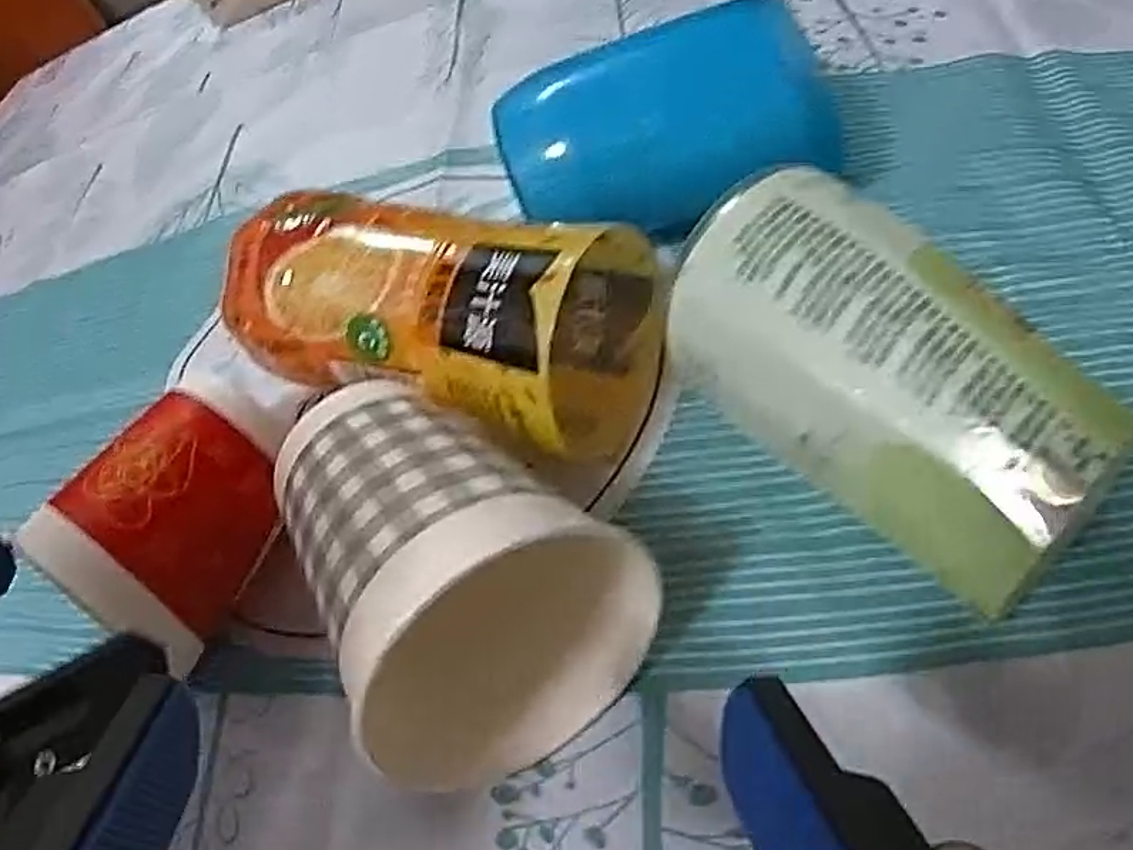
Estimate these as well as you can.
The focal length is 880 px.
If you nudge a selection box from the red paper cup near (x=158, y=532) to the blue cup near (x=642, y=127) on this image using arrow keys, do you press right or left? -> right
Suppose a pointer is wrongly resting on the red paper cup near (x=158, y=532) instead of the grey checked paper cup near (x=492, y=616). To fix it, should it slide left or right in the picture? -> right
